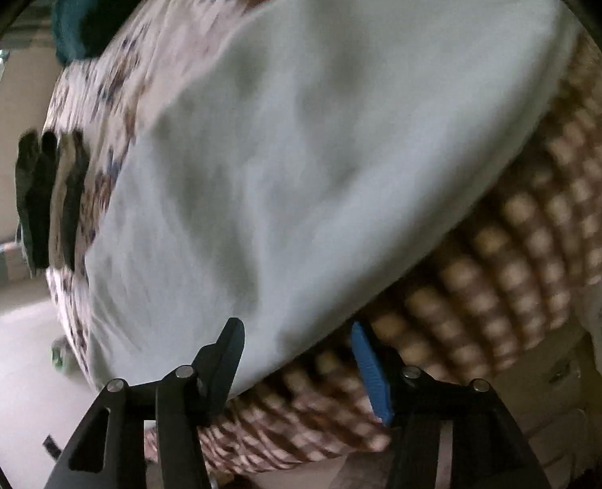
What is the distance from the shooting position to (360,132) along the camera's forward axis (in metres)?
0.105

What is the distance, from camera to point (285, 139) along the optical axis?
0.398 feet

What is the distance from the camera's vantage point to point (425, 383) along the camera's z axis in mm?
61

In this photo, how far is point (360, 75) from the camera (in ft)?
0.326

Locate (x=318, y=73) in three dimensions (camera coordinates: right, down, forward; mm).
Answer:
(10, -92, 106)

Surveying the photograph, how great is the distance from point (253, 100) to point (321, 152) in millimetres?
58

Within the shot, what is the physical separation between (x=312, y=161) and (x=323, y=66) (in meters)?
0.056

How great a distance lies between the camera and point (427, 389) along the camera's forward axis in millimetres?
58

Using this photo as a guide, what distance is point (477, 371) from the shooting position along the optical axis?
97 millimetres

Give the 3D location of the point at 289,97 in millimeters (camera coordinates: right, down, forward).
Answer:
(-6, -80, 114)

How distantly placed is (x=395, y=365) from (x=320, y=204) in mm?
79

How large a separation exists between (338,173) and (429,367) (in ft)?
0.379

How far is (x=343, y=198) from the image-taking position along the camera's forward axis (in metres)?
0.111

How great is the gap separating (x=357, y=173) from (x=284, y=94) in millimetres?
61

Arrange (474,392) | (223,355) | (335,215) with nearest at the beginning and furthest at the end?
(474,392) → (223,355) → (335,215)

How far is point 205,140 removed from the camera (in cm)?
14.8

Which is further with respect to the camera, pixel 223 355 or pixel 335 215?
pixel 335 215

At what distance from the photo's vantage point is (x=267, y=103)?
0.399ft

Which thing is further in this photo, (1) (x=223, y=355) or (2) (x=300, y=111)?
(2) (x=300, y=111)

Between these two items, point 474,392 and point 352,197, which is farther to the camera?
point 352,197

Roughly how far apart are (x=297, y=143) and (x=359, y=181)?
38 millimetres

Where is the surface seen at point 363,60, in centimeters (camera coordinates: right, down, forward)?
(3.2, -9.6, 9.6)

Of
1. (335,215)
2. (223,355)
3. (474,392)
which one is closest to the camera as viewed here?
(474,392)
